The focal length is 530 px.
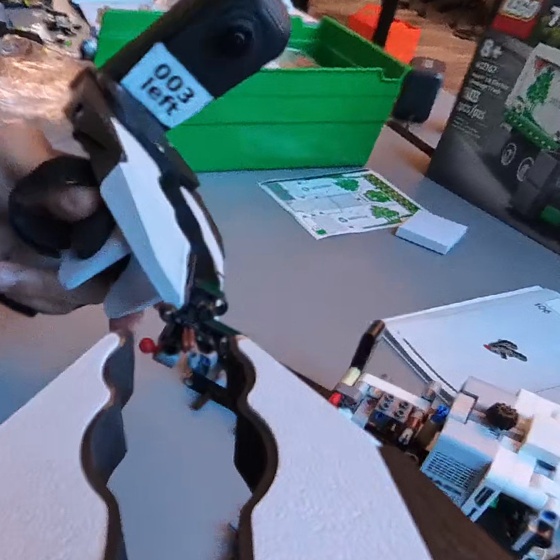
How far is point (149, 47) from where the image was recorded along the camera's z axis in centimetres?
28.5

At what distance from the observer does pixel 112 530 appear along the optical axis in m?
0.068

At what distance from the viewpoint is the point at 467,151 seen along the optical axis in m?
0.635

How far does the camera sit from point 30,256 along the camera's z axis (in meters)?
0.260

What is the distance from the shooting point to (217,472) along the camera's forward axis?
11.05 inches

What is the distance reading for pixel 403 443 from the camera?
0.272 meters

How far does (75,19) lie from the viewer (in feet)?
3.591
